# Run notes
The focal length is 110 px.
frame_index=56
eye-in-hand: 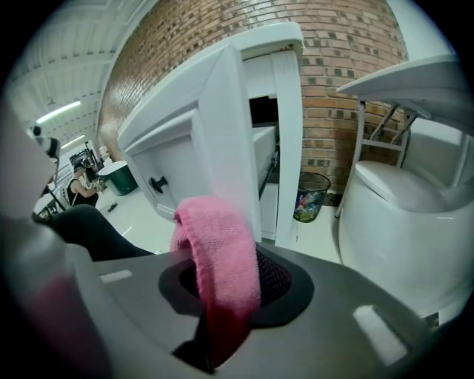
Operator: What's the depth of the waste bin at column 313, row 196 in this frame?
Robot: The waste bin at column 313, row 196 sits about 61.0cm away.
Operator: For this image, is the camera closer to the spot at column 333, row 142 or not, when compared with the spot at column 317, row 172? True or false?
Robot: True.
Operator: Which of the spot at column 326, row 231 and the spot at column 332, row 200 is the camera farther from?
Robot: The spot at column 332, row 200 is further away.
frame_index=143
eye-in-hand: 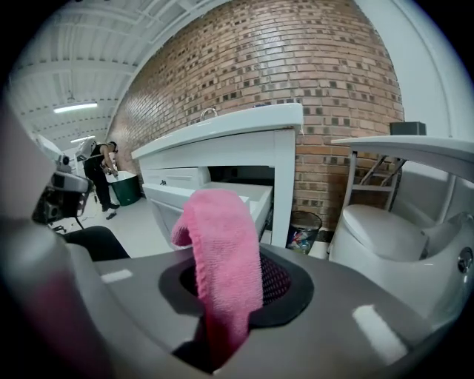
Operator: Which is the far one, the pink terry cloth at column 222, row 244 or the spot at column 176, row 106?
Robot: The farther one is the spot at column 176, row 106.
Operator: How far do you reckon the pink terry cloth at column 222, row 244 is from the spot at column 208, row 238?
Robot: About 1.1cm.
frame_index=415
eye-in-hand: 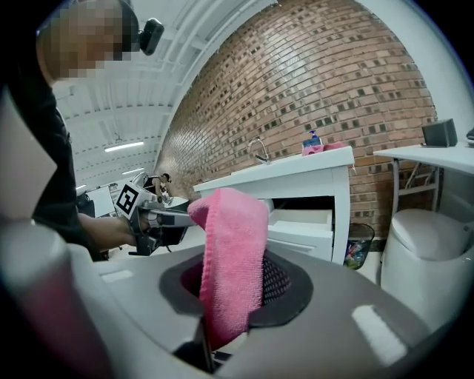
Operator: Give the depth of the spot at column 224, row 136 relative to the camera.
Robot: The camera is 121.7cm from the spot at column 224, row 136.
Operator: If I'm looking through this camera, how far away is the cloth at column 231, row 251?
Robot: Roughly 8.0cm from the viewpoint.
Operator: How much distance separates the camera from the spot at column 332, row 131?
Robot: The depth is 54.5cm.
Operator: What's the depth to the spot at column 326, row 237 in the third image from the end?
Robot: Around 53.9cm.
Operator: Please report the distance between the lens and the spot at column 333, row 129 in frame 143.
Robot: The spot at column 333, row 129 in frame 143 sits about 49.9cm away.
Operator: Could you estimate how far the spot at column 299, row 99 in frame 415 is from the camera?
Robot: Approximately 60.8cm.
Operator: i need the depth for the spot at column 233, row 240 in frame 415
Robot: The spot at column 233, row 240 in frame 415 sits about 8.4cm away.
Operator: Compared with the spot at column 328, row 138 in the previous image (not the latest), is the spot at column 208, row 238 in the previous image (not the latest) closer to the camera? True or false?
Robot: True.
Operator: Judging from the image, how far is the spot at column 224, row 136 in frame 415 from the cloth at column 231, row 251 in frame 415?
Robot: My estimate is 132.2cm.
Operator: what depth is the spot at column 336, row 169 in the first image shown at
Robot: The depth is 57.4cm.
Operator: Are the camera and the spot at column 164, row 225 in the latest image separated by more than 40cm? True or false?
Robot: False.
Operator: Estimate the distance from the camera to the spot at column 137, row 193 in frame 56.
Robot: Approximately 158.6cm.
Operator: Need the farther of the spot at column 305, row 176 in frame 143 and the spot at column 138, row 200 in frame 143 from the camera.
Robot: The spot at column 138, row 200 in frame 143 is deeper.
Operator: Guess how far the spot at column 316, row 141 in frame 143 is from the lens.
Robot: That's 57.0cm.
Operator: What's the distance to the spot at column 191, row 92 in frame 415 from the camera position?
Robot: Close to 142.9cm.
